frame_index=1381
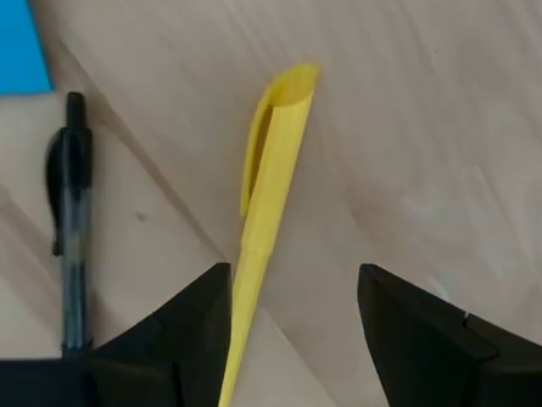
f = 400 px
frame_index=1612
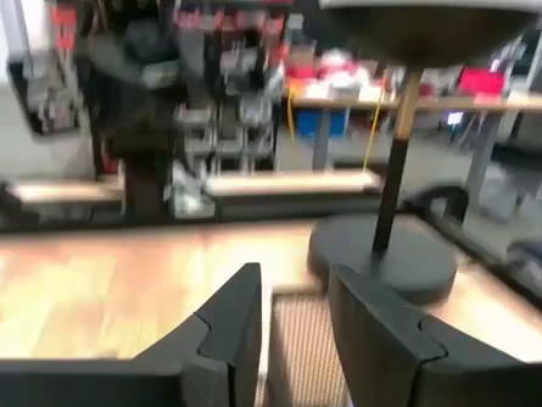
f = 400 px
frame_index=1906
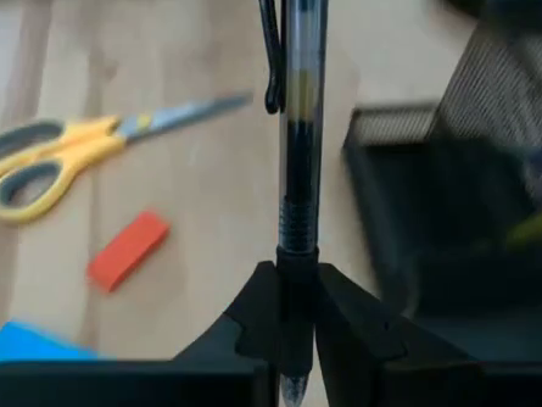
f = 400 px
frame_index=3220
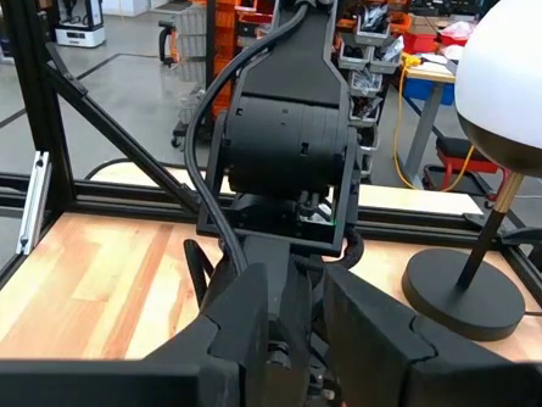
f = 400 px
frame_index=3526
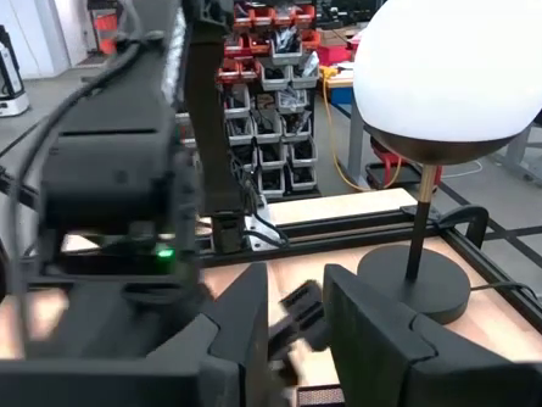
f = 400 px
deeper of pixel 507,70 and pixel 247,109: Pixel 247,109
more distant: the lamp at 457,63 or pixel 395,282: Pixel 395,282
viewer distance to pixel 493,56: 0.357 m
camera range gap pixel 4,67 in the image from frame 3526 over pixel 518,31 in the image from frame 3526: 4.096 m
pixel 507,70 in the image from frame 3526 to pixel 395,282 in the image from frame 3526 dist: 0.292 m
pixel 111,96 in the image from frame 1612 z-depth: 0.261 m
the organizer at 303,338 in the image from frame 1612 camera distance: 0.221 m
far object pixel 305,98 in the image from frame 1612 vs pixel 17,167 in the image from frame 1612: Pixel 17,167 in the image from frame 1612
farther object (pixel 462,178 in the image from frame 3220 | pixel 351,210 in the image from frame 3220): Pixel 462,178 in the image from frame 3220
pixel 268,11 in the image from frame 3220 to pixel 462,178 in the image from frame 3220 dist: 1.537 m
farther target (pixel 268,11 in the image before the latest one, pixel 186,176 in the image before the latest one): Pixel 268,11 in the image before the latest one
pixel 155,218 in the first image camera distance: 0.137 m
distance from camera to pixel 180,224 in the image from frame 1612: 0.478 m
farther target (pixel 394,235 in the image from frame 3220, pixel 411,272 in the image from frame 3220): Pixel 394,235 in the image from frame 3220
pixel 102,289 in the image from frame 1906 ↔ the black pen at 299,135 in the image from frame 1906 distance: 0.168 m
